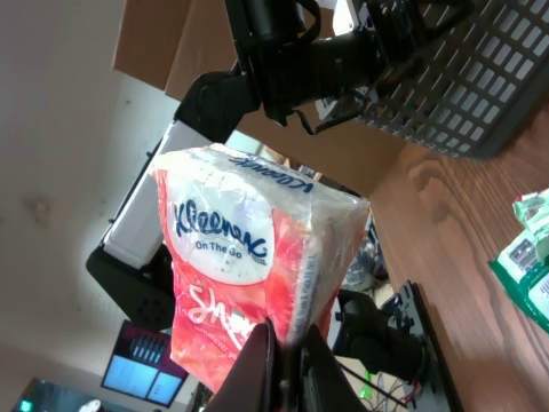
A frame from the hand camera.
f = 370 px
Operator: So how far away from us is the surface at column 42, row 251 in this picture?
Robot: 13 feet
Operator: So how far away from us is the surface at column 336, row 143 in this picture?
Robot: 3 feet
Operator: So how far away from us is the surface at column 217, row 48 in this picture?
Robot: 3 feet
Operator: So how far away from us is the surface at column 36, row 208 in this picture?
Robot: 12 feet
